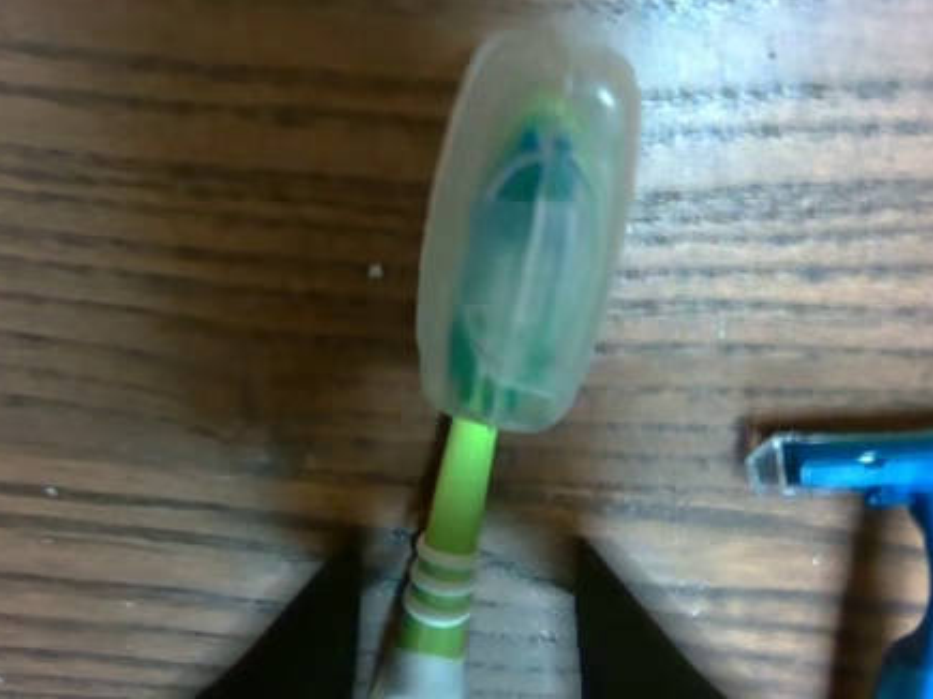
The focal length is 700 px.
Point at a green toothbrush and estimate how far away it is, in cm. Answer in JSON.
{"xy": [539, 155], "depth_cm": 6.9}
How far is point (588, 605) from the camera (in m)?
0.071
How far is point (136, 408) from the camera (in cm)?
9.0
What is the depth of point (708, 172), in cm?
8.1
